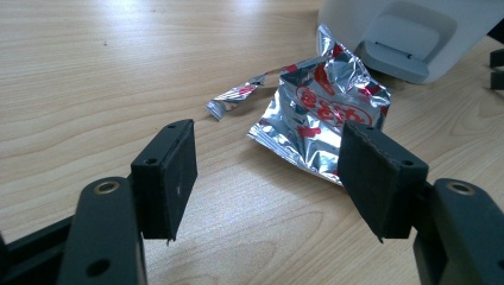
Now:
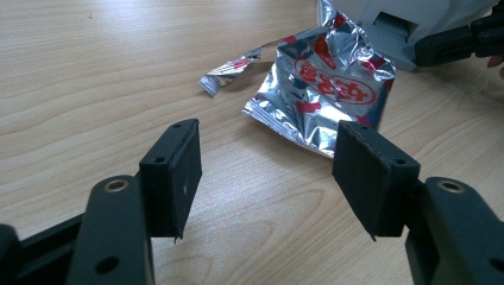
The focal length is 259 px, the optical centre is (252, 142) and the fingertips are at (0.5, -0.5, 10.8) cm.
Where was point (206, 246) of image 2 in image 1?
[211, 265]
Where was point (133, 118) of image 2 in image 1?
[144, 140]
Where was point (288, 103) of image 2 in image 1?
[290, 128]
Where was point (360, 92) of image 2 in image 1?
[358, 117]
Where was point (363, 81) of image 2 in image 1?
[360, 107]
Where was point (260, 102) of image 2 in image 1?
[264, 127]
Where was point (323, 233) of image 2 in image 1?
[324, 254]
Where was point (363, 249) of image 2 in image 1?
[362, 271]
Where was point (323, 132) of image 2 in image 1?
[323, 156]
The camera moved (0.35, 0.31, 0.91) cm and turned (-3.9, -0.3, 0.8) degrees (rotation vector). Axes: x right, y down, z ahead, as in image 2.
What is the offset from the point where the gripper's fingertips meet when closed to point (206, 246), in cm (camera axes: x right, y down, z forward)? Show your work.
Match in image 1: (211, 265)
Lens distortion: small
Corrected for the turn = (211, 265) rotated by (3.9, 0.3, -0.8) degrees = (215, 244)
Disparity in x = 215 - 206 = 9 px, too small to triangulate
Depth ≈ 12.7 cm
Right of the camera = (x - centre x) * depth / focal length = (206 - 252) * 12.7 / 259 = -2.3 cm
Down from the camera = (y - centre y) * depth / focal length = (246 - 142) * 12.7 / 259 = 5.1 cm
From the fingertips = (right, down, depth) - fingertips = (-2.3, 5.1, 12.7) - (0.5, -0.5, 10.8) = (-2.8, 5.6, 1.9) cm
Would closing now pinch that exact spot? no
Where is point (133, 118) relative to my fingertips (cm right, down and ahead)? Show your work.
Match in image 1: (144, 140)
Lens distortion: small
Corrected for the turn = (144, 140) rotated by (3.9, 0.3, -0.8) degrees = (145, 124)
Disparity in x = 145 - 133 = 12 px
Pixels from centre = 145 - 252 = -107 px
Depth = (focal length * move right - pixels from centre * move ahead) / disparity = (259 * 0.35 - (-107) * 0.91) / 12 = (90.65 - (-97.37)) / 12 = 188.02 / 12 = 15.7 cm
Right of the camera = (x - centre x) * depth / focal length = (133 - 252) * 15.7 / 259 = -7.2 cm
Down from the camera = (y - centre y) * depth / focal length = (118 - 142) * 15.7 / 259 = -1.5 cm
From the fingertips = (right, down, depth) - fingertips = (-7.2, -1.5, 15.7) - (0.5, -0.5, 10.8) = (-7.7, -1.0, 4.9) cm
Would closing now pinch that exact spot? no
